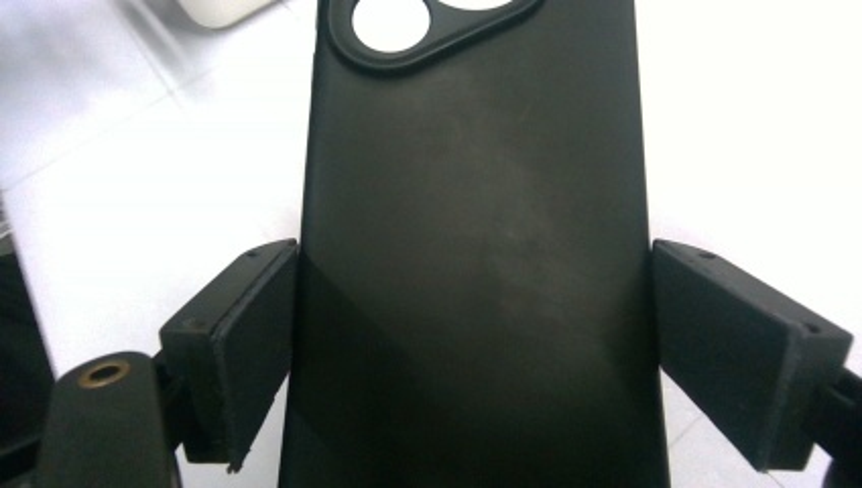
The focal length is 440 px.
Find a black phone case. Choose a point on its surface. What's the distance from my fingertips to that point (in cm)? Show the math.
Where the fingertips would meet: pixel (465, 269), depth ≈ 11.2 cm
Black phone case: pixel (474, 377), depth ≈ 8.0 cm
Forward = object depth − fingertip depth = 8.0 − 11.2 = -3.2 cm
Right of the fingertips ≈ -0.1 cm
Down from the fingertips ≈ 1.8 cm
Straight-line distance = √(forward² + right² + down²) = √((-3.2)² + (-0.1)² + 1.8²) = 3.7 cm
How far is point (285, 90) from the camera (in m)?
0.257
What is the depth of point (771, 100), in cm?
21.6
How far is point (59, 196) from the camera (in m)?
0.241
